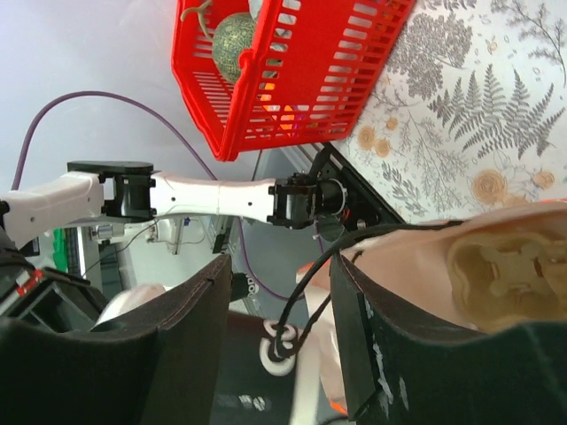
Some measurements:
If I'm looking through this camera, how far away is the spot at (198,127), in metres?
0.547 metres

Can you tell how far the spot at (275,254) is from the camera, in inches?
33.7 inches

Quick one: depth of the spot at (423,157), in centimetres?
48.1 centimetres

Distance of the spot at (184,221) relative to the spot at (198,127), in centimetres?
96.2 centimetres

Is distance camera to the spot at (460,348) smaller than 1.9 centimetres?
No

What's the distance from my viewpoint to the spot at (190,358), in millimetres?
84 millimetres

